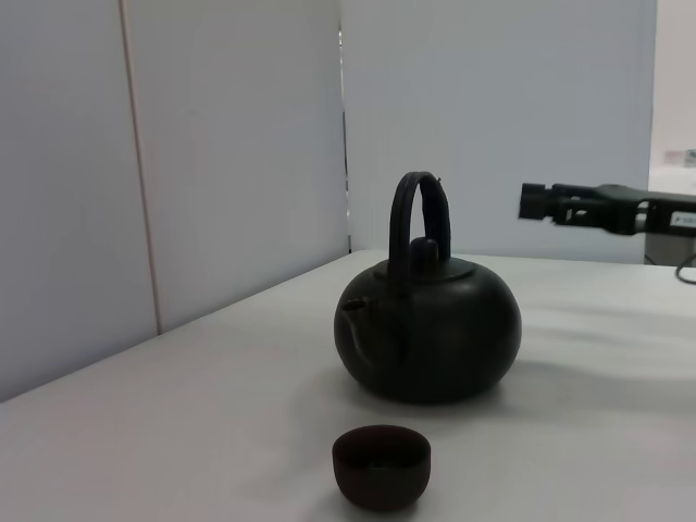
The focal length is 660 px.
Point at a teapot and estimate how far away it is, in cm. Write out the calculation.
Position in the image: (429, 321)
Opposite edges: (338, 352), (475, 263)
Span in the image = √((475 − 338)² + (352 − 263)²) = 163 px
True span ≈ 11.5 cm
Depth = focal length × true span ÷ span in the image = 660 × 11.5 ÷ 163 = 46.6 cm
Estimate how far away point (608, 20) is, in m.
0.76
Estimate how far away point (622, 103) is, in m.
0.77
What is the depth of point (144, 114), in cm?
61.7
